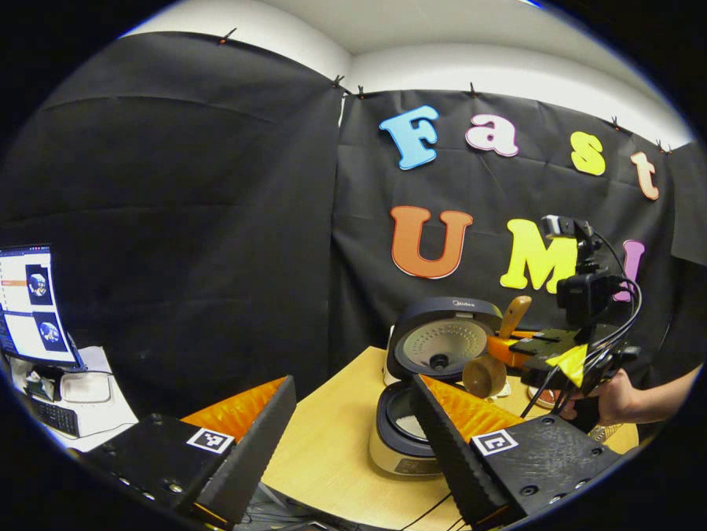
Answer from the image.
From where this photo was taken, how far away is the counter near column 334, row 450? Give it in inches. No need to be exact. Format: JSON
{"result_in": 15}
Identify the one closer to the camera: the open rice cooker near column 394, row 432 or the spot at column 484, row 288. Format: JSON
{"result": "open rice cooker near column 394, row 432"}
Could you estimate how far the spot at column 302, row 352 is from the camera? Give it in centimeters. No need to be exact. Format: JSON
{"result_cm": 99}
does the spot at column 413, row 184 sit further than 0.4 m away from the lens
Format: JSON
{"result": true}
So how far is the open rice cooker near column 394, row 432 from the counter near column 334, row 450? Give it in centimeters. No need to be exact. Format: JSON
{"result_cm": 17}
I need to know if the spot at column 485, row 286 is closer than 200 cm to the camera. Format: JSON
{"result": true}
